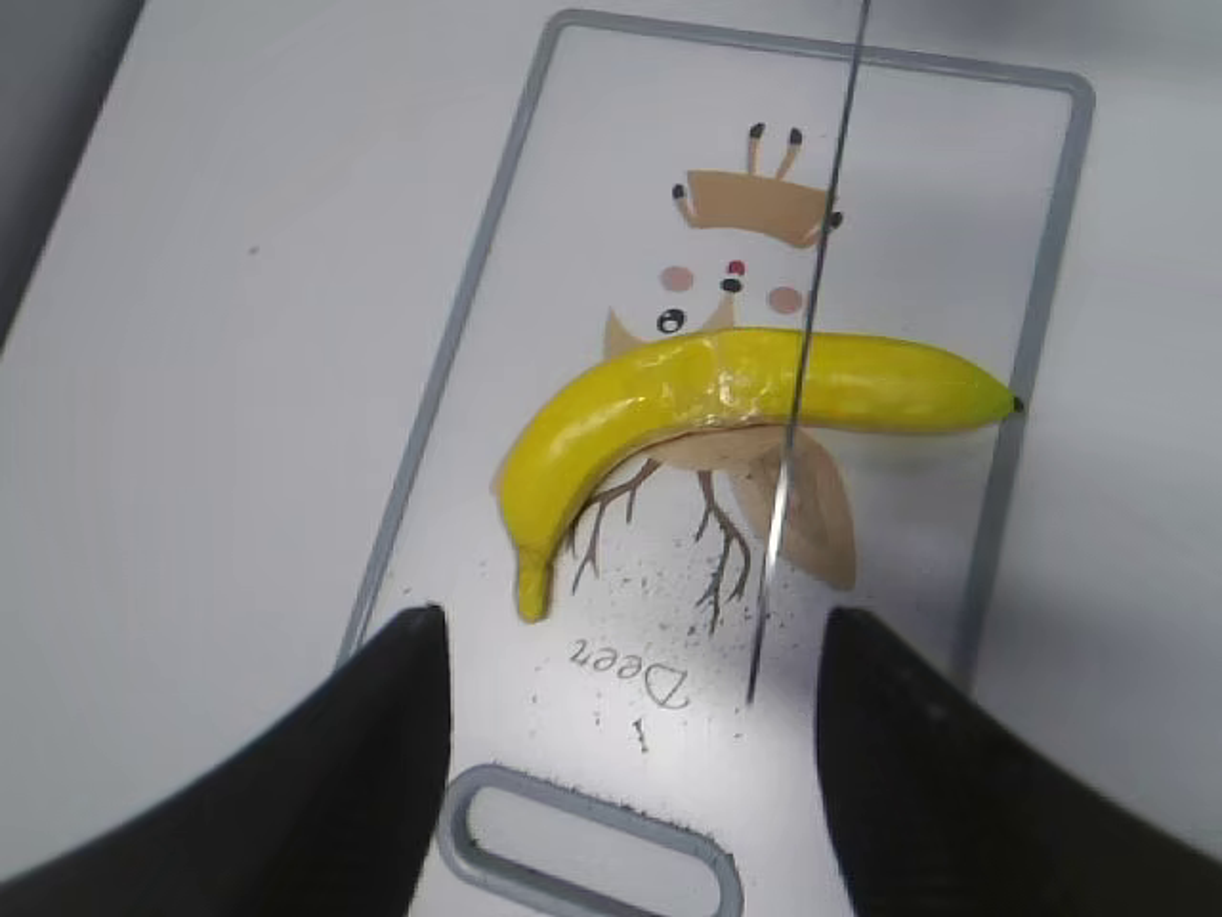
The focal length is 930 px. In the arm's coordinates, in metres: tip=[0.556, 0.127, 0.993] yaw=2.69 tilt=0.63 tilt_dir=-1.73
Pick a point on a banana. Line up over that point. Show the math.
Banana: pixel (715, 381)
Where the gripper would land: (751, 667)
Error right in the picture ≈ -0.007 m
Error up in the picture ≈ 0.092 m
Picture right, in the arm's axes = (cos(yaw), sin(yaw)) = (cos(2.69), sin(2.69)) = (-0.900, 0.436)
Picture up, in the arm's axes = (-sin(yaw), cos(yaw)) = (-0.436, -0.900)
Move = error right × picture right + error up × picture up = -0.007 × (-0.900, 0.436) + 0.092 × (-0.436, -0.900) = (-0.034, -0.086) m
New position = tip + move = (0.556, 0.127) + (-0.034, -0.086) = (0.522, 0.041) m
Length of the move = √((-0.034)² + (-0.086)²) = 0.092 m
Already lined up (within 0.02 m)? 0.092 ≥ 0.02, so no
